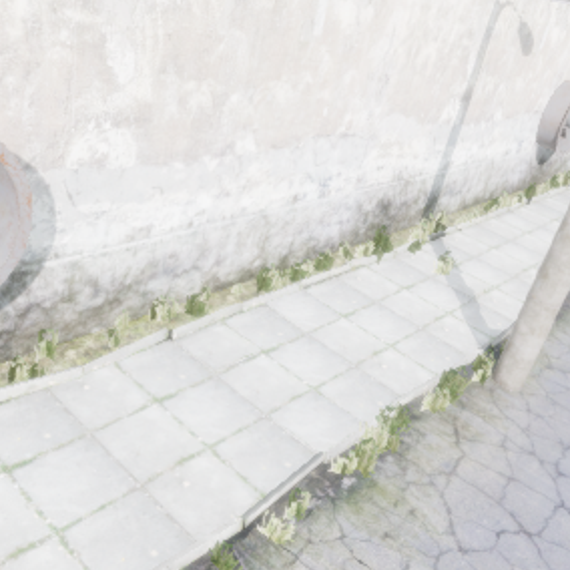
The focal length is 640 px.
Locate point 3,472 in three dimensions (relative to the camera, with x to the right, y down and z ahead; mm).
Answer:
(-2996, 1994, 6867)

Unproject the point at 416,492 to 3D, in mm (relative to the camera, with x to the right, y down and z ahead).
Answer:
(1603, 2529, 7834)

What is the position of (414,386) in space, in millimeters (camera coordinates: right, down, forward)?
(1970, 1539, 9760)

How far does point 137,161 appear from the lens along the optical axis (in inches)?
332

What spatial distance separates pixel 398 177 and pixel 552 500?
766 cm

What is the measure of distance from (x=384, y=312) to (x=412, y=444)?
3408mm

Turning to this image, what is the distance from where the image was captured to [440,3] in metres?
11.9

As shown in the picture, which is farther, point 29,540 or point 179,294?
point 179,294

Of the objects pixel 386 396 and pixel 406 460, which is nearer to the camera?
pixel 406 460

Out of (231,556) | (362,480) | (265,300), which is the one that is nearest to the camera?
(231,556)

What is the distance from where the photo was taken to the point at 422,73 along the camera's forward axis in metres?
12.6

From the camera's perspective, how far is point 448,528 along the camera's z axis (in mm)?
7437

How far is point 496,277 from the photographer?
45.6 feet

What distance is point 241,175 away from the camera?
33.1 ft

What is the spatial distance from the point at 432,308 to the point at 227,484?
6.14m

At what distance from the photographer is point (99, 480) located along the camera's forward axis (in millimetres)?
7030

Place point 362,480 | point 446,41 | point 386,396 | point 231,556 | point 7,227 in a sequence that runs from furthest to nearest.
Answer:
1. point 446,41
2. point 386,396
3. point 362,480
4. point 7,227
5. point 231,556

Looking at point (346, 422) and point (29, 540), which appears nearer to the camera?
point (29, 540)

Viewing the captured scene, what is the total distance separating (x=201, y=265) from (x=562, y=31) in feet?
40.8

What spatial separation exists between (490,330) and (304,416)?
4855mm

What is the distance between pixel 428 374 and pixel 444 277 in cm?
372

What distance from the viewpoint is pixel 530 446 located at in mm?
9062

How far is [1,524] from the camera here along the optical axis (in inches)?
249
